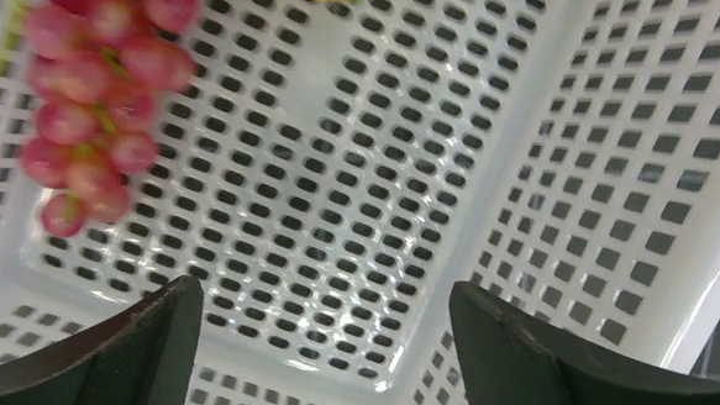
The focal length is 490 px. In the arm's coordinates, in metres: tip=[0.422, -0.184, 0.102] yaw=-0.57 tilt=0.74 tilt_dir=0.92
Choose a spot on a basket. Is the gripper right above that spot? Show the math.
Basket: pixel (504, 121)
Going straight down, the gripper lands at: (314, 246)
Error right in the image ≈ 0.086 m
Error up in the image ≈ 0.058 m
Image right, in the arm's axes = (cos(yaw), sin(yaw)) = (cos(-0.57), sin(-0.57)) = (0.842, -0.540)
Image up, in the arm's axes = (-sin(yaw), cos(yaw)) = (0.540, 0.842)
Move = error right × image right + error up × image up = 0.086 × (0.842, -0.540) + 0.058 × (0.540, 0.842) = (0.104, 0.002) m
New position = tip + move = (0.422, -0.184) + (0.104, 0.002) = (0.526, -0.182) m
Length of the move = √(0.104² + 0.002²) = 0.104 m
Lined up (within 0.02 m)? 0.104 ≥ 0.02, so no
